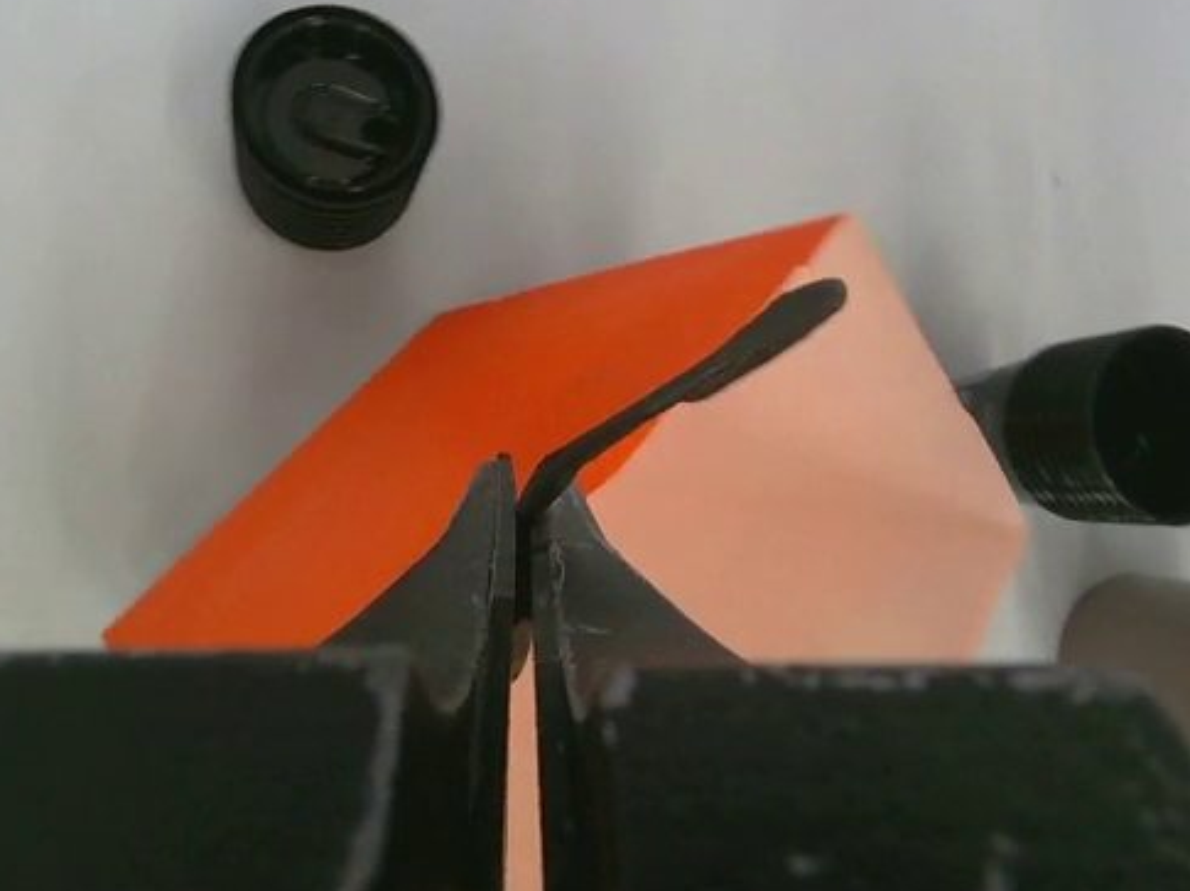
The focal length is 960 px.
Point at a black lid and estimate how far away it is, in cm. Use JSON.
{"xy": [334, 94], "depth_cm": 43.4}
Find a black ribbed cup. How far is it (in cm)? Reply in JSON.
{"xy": [1120, 425], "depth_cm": 48.3}
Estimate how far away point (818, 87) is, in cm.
56.5
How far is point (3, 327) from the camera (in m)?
0.45
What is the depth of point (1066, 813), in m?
0.03
